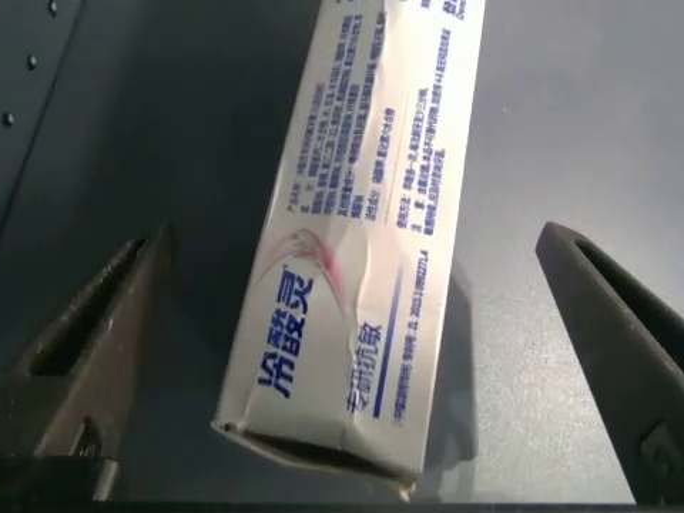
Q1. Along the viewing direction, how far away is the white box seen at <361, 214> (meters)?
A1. Roughly 0.097 m.

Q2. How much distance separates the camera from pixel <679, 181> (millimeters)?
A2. Depth: 166 mm.

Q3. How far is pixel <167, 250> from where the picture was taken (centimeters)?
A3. Roughly 11.3 cm from the viewpoint.

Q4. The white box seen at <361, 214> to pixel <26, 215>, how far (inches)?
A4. Looks like 5.2 in.

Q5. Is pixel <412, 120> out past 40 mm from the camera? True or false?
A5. True.

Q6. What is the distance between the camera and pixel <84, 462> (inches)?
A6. Roughly 2.4 in.

